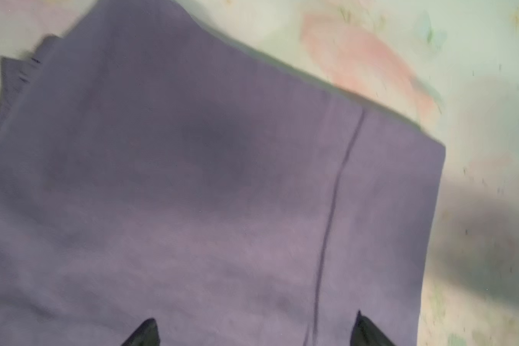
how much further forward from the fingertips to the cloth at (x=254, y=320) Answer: 2.7 in or so.
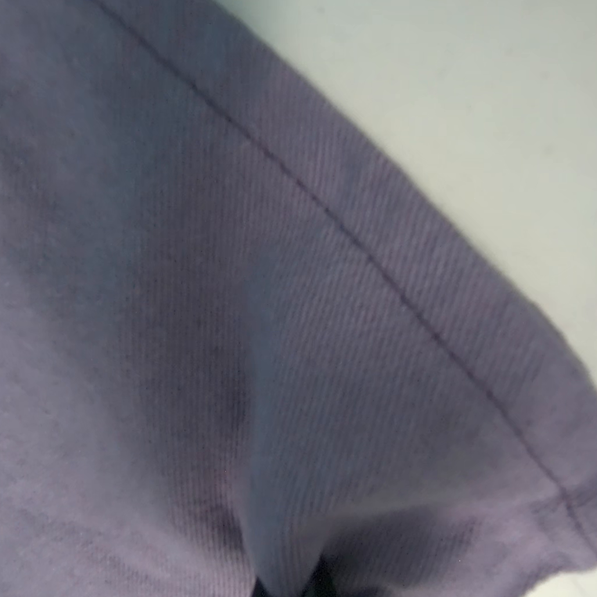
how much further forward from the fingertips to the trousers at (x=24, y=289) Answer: 1.0 in or so.
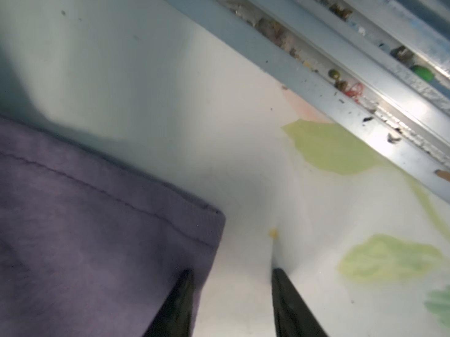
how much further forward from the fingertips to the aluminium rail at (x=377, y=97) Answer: 1.7 in or so.
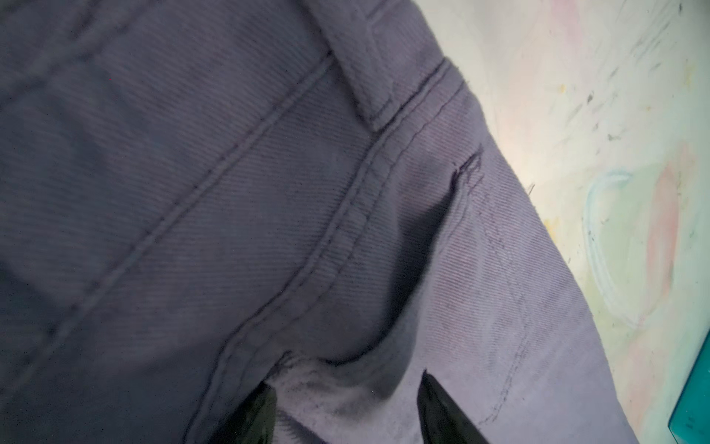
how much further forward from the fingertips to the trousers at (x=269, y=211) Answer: 0.4 in or so.
